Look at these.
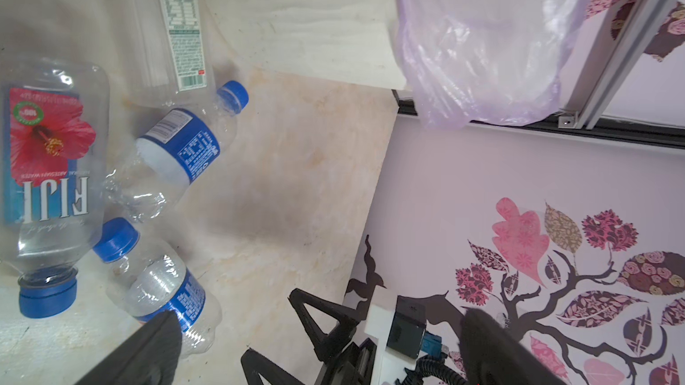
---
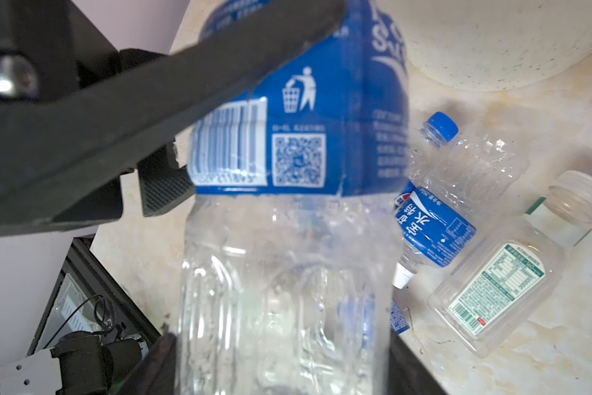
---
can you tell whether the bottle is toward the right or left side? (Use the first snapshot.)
left
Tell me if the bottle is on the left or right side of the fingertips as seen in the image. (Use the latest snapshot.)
right
